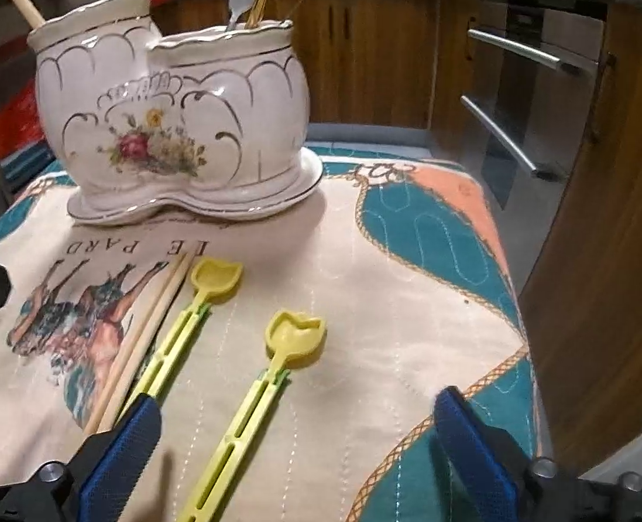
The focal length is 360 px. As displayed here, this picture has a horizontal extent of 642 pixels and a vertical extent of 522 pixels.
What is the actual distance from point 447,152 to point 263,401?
1319 mm

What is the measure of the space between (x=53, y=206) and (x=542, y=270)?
2.440 feet

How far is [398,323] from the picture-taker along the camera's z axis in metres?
0.160

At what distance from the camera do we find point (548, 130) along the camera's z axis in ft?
1.826

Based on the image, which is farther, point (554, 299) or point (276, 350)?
point (554, 299)

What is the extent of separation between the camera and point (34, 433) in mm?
108

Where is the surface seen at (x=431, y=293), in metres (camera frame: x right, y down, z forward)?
(0.055, 0.016, 0.174)

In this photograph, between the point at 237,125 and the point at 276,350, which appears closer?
the point at 276,350

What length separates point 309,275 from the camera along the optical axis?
18.8cm

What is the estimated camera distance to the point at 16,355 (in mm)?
139

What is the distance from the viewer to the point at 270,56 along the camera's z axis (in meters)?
0.160

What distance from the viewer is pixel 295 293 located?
178mm

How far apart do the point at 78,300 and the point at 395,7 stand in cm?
152.6

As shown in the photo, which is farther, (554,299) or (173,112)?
(554,299)

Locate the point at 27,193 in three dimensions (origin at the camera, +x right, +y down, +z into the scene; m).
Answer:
(-0.301, -0.080, 0.277)

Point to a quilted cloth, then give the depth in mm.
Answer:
(414,285), 179 mm

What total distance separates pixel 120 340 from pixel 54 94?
0.144 m

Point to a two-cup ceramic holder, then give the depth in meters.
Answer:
(175, 109), 0.161 meters

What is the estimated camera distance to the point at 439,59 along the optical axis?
4.127ft
